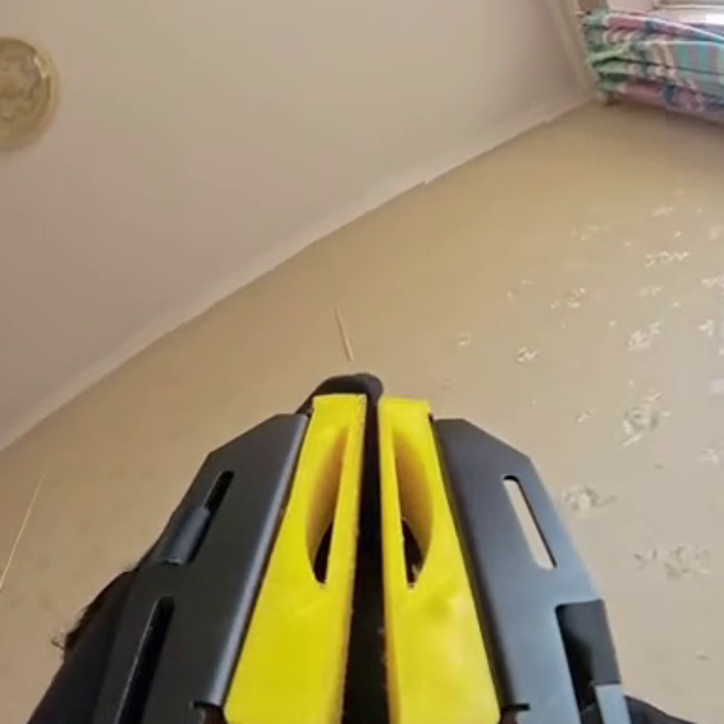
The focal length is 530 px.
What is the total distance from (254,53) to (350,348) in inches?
56.16

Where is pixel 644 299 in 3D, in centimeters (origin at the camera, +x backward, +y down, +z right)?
(-115.2, -15.6, 66.4)

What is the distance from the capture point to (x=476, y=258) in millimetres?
1659

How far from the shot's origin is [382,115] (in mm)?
2289

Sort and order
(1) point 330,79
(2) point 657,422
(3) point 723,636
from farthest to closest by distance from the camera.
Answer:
(1) point 330,79, (2) point 657,422, (3) point 723,636

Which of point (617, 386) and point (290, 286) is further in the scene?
point (290, 286)

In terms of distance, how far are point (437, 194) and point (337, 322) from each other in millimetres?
873

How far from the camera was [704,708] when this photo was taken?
1.633 ft

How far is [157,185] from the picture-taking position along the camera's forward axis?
7.243ft

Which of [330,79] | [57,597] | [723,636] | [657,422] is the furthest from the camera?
[330,79]

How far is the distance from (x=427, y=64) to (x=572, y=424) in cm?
191.7

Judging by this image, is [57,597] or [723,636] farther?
[57,597]

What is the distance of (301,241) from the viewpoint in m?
2.472

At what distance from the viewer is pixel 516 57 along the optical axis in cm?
226.1

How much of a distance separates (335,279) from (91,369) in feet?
4.556

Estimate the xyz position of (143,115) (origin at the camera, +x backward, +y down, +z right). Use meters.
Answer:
(-2.065, -1.070, -0.935)

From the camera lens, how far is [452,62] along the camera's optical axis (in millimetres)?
2226

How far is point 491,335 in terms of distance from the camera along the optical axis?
1.325 metres

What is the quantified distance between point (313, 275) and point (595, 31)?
1.656 meters

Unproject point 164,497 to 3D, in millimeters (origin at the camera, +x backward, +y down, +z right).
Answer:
(-1431, 379, -569)

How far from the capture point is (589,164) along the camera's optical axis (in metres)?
1.830

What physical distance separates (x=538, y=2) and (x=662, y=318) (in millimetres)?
1943
